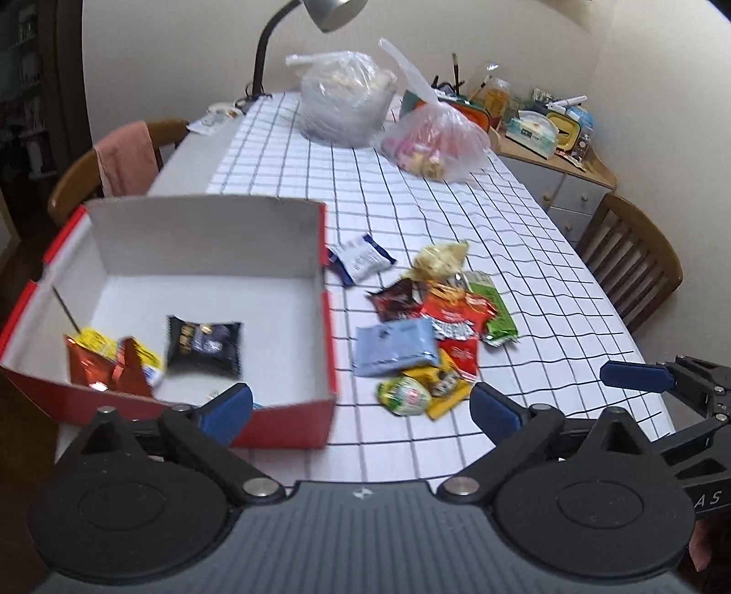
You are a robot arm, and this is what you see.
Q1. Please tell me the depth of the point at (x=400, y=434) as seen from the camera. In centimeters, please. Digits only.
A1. 29.6

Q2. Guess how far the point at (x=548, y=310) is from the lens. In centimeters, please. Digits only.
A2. 44.8

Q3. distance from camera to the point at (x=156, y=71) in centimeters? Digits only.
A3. 72.7

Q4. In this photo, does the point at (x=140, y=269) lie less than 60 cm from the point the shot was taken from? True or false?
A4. True.

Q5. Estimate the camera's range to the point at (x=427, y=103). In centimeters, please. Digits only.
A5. 57.2

